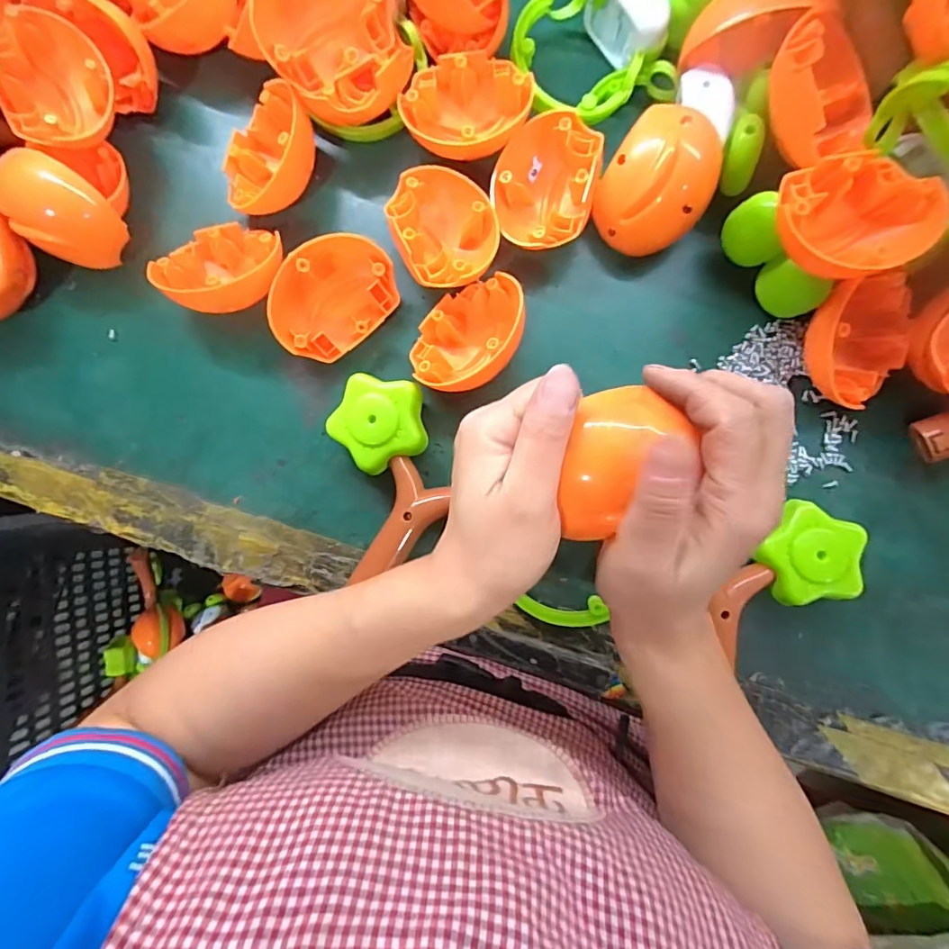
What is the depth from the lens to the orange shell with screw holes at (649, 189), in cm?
34.3
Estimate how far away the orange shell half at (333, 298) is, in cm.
36.8
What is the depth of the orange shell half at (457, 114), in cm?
37.1
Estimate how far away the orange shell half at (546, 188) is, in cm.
36.5
